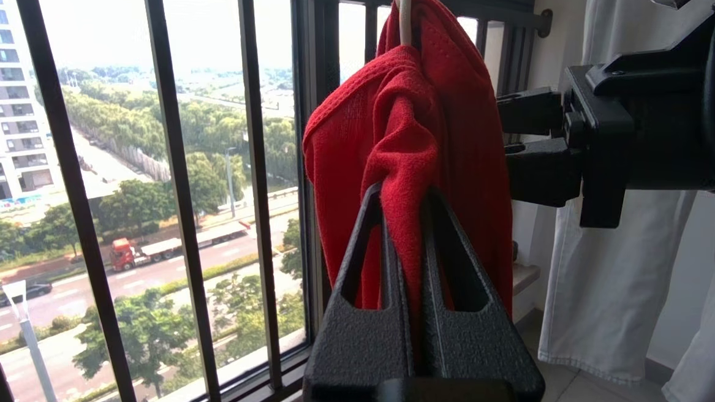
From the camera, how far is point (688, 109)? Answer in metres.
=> 0.189 m.
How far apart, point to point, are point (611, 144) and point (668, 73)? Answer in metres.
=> 0.047 m.
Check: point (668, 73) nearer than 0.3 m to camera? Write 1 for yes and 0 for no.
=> 1
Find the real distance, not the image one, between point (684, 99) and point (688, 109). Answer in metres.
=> 0.006 m.
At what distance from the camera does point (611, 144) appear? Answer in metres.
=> 0.189 m.
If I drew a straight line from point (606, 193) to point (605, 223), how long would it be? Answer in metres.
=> 0.019 m.
